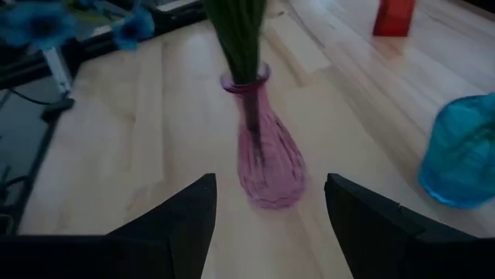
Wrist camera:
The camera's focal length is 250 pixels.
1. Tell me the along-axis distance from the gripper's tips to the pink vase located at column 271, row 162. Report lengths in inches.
Close to 3.9 in.
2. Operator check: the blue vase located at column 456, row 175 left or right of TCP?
Pretty sure it's right.
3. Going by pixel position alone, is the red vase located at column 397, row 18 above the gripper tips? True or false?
True.
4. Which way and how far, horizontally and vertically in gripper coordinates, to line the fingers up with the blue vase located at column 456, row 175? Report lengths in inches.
It's 5.8 in to the right and 1.4 in down.
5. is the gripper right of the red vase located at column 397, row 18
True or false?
false
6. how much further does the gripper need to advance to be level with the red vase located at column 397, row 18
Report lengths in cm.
The red vase located at column 397, row 18 is 31.7 cm ahead.
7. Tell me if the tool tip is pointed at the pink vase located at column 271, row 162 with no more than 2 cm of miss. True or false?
false
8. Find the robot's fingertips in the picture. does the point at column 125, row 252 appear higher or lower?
The point at column 125, row 252 is lower in the picture.
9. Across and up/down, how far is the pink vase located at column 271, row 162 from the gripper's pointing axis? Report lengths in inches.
In the gripper's own frame, pointing the fingers straight at the pink vase located at column 271, row 162 calls for a shift of 0.3 in to the right and 1.5 in down.
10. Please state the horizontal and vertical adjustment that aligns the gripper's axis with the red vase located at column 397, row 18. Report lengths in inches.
The in-plane displacement from the gripper axis to the red vase located at column 397, row 18 amounts to 8.3 in to the right and 3.8 in up.
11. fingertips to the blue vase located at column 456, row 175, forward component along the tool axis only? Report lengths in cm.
Roughly 7.3 cm ahead of the tips.
